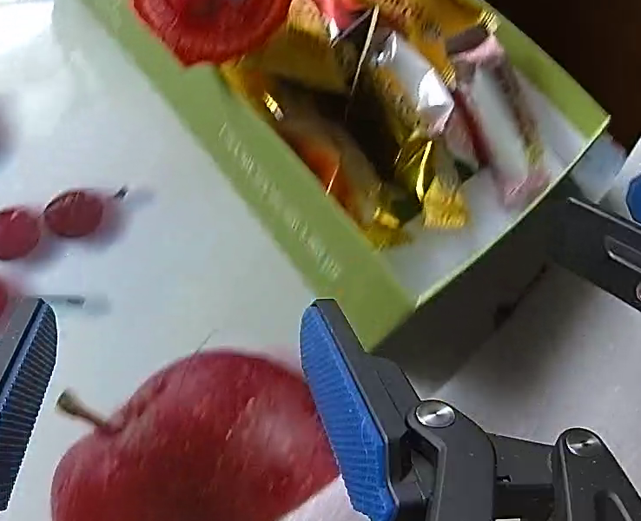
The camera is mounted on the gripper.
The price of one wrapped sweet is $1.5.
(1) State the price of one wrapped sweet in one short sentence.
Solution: One wrapped sweet costs $1.5.
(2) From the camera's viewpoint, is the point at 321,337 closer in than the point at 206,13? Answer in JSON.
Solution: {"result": true}
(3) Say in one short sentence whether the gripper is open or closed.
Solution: The gripper is open.
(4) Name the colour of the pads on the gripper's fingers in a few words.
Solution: Blue
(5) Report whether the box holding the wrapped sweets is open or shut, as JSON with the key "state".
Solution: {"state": "open"}
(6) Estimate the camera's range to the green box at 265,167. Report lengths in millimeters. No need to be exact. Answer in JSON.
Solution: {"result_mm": 154}
